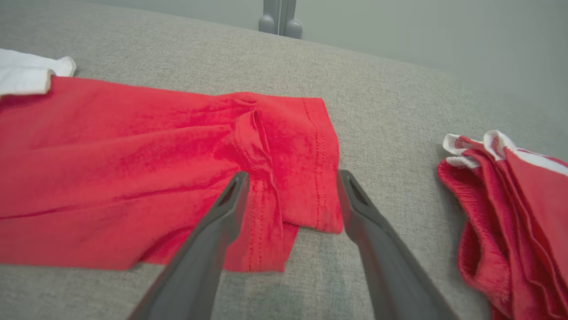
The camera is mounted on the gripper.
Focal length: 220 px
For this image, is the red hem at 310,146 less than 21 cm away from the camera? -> Yes
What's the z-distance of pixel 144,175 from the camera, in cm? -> I'd say 12.5 cm.
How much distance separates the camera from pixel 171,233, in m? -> The camera is 0.119 m from pixel 171,233.
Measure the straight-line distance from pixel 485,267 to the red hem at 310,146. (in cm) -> My estimate is 12.6 cm.
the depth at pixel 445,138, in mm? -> Pixel 445,138 sits about 190 mm away.
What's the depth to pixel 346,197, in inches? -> Somewhere near 3.5 in.
